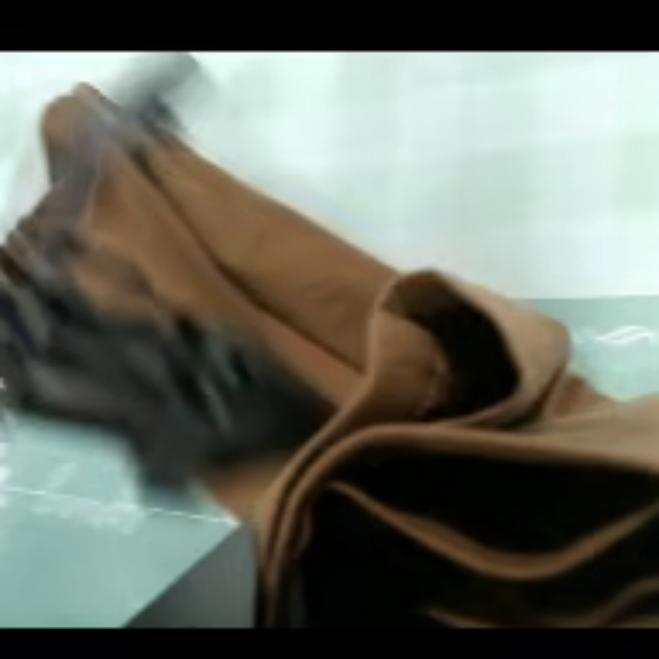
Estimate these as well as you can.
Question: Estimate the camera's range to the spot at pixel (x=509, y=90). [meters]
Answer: 0.429 meters

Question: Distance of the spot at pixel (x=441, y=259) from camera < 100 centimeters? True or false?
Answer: true

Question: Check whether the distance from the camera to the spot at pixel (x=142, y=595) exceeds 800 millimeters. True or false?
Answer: false

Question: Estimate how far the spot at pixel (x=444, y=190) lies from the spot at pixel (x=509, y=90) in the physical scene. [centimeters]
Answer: 5.9 centimeters

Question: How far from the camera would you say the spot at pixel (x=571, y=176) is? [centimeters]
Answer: 40.8 centimeters

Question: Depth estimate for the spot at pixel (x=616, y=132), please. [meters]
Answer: 0.402 meters

